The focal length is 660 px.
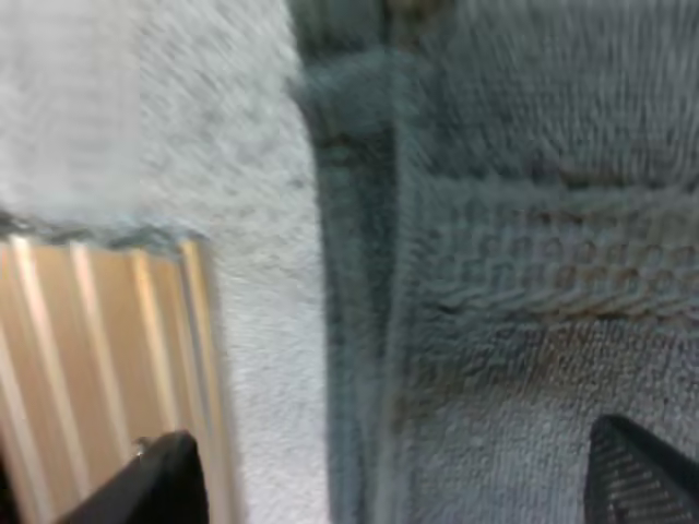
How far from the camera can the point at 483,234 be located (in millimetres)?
132

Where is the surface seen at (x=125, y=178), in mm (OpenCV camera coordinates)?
(-63, -25, 177)

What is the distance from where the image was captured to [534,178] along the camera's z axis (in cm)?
12.4

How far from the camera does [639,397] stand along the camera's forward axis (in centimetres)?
13.8

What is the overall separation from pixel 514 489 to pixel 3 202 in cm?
16.0

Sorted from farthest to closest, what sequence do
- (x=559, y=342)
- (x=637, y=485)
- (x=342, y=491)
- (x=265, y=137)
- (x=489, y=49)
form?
(x=342, y=491) → (x=265, y=137) → (x=559, y=342) → (x=489, y=49) → (x=637, y=485)

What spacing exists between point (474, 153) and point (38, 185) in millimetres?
128

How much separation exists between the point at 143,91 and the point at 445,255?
8.6 cm

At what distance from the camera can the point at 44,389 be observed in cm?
21.7

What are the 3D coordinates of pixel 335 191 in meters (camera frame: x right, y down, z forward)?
(-0.006, -0.018, 0.144)

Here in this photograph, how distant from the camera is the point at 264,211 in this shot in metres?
0.168

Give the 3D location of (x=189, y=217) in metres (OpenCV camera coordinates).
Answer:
(-0.046, -0.015, 0.176)

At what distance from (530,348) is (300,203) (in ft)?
0.213

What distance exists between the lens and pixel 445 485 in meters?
0.168

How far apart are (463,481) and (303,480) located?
0.060 metres

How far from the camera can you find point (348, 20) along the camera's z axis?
0.124 meters

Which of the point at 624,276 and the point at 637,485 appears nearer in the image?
the point at 637,485

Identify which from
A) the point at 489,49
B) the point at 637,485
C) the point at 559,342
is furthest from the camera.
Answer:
the point at 559,342

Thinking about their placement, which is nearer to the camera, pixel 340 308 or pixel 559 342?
pixel 559 342

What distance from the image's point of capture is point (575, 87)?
0.376 feet

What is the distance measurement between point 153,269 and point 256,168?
1.68 inches

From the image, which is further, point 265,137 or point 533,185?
point 265,137

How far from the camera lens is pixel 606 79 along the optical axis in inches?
4.43
